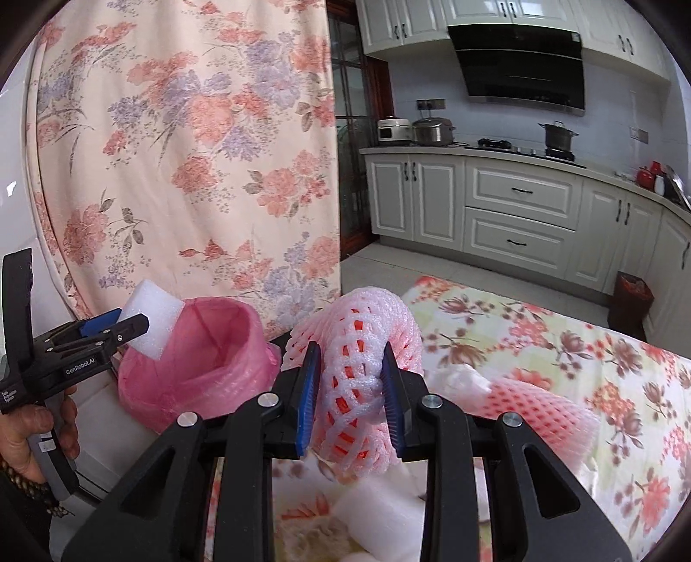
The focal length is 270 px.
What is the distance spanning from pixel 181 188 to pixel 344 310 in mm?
454

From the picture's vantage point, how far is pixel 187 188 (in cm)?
40.6

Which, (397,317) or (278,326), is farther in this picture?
(278,326)

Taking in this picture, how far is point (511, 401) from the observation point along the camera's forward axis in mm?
166

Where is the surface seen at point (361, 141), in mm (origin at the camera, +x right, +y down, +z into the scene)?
(126, -1241, 2055)

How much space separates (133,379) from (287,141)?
56.3 cm

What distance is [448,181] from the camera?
1.517 metres

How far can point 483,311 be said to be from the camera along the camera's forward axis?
16.01 inches

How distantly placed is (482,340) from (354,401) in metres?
0.324

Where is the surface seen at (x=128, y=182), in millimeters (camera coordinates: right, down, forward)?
(-378, -179, 318)

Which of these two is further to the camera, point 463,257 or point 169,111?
point 463,257

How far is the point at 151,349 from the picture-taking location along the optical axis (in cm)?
20.0

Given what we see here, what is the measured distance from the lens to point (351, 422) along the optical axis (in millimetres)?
101

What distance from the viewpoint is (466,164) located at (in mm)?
1382

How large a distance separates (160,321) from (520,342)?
460mm

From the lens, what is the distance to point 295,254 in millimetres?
651

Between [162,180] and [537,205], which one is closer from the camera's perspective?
[162,180]

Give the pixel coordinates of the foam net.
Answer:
(359, 376)
